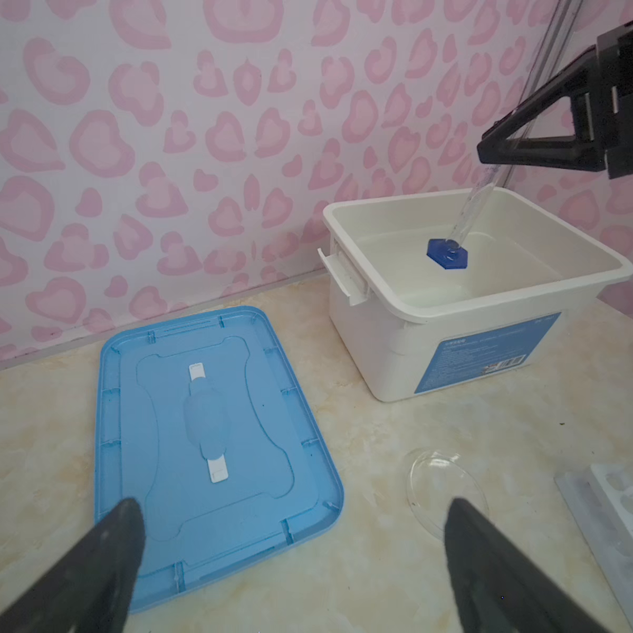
[INFO] the open white plastic bin at (389, 351) fingertip range: 33.2 centimeters.
